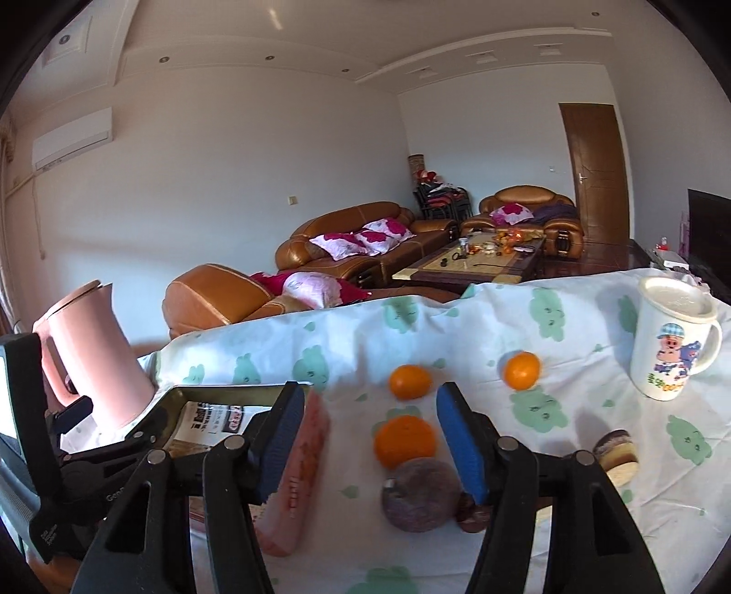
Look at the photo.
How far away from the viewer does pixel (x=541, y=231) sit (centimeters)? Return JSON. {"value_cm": 251.0}
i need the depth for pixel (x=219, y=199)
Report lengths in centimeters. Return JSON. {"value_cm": 211.1}
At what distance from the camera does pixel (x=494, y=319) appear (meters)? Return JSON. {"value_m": 0.278}
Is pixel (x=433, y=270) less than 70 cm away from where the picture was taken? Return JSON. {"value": false}
